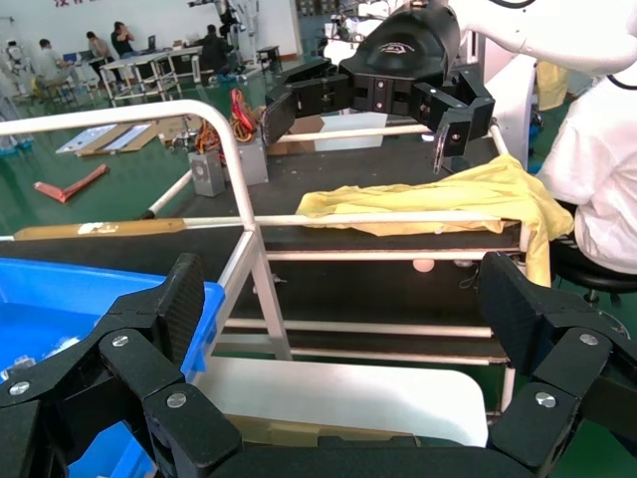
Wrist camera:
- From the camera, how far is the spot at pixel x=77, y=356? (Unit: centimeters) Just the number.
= 10.2
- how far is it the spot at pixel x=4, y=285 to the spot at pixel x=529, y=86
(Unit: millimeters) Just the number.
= 1846
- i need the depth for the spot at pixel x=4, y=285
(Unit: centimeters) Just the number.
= 62.9
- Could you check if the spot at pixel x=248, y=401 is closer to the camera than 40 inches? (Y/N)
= Y.
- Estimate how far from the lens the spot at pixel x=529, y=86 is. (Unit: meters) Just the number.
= 1.740
